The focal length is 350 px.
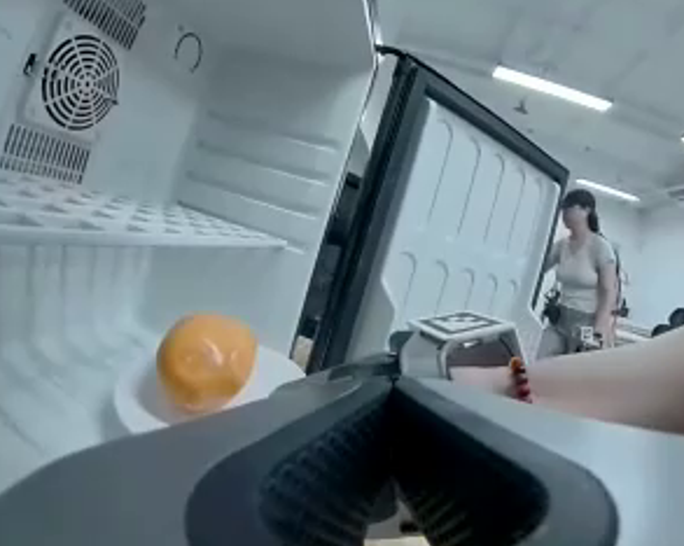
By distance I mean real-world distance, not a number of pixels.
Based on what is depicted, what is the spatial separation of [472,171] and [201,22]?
0.402 m

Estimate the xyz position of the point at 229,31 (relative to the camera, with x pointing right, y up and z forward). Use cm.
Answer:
(-13.6, 26.7, 33.7)

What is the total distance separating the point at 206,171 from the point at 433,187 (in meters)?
0.290

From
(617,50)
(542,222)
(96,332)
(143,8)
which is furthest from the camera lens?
(617,50)

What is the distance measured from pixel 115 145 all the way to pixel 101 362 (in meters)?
0.220

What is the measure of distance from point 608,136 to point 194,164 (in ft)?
18.741

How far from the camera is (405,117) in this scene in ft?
1.243

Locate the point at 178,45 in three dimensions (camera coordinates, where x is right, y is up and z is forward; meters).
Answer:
(-0.193, 0.246, 0.332)

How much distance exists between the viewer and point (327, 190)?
0.396 metres

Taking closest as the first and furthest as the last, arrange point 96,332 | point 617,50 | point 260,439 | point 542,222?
point 260,439
point 96,332
point 542,222
point 617,50

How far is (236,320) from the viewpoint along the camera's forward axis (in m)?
0.429

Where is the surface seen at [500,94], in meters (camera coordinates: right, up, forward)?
(2.149, 2.392, 4.068)

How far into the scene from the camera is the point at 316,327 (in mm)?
429

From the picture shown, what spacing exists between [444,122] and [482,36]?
154.10 inches

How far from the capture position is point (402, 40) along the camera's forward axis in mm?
3706

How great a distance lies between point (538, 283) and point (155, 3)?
0.699 meters

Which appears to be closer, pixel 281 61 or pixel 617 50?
pixel 281 61

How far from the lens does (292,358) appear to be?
439 millimetres

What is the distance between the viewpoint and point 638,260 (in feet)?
16.428

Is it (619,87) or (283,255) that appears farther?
(619,87)

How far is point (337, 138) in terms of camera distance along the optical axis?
0.388m

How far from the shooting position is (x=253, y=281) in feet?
1.374

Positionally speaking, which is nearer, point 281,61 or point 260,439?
point 260,439
